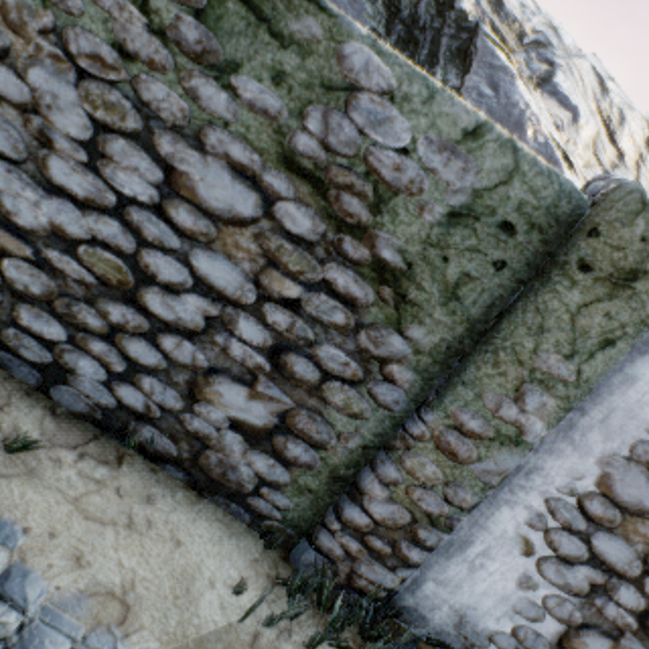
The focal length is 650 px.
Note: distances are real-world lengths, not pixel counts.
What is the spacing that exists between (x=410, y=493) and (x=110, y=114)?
2.84m

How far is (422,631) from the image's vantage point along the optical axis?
15.0ft

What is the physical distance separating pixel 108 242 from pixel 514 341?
8.05ft

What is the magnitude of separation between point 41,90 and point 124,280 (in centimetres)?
112

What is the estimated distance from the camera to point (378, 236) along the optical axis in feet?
12.2

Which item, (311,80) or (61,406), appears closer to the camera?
(311,80)

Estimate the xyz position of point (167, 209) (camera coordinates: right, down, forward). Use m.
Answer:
(-0.89, -0.66, 3.87)

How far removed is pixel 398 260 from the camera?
3.75 meters

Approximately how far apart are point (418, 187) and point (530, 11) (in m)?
12.3

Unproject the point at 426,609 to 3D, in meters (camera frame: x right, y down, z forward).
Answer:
(0.74, 2.03, 4.50)

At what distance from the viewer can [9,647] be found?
9.62ft

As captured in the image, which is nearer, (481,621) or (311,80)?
(311,80)

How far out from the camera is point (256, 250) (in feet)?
12.7

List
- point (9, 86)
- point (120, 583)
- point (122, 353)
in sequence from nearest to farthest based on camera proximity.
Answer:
1. point (120, 583)
2. point (9, 86)
3. point (122, 353)

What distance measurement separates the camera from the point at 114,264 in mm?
4018

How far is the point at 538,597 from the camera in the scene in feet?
14.3

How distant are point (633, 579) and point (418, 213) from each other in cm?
289

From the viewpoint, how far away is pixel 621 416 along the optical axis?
152 inches

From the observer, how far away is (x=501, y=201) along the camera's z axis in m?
3.57

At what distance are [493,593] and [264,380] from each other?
2.19 metres

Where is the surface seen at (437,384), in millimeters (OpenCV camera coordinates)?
(713, 377, 3974)

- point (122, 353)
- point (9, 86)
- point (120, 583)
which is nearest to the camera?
point (120, 583)

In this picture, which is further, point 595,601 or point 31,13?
point 595,601
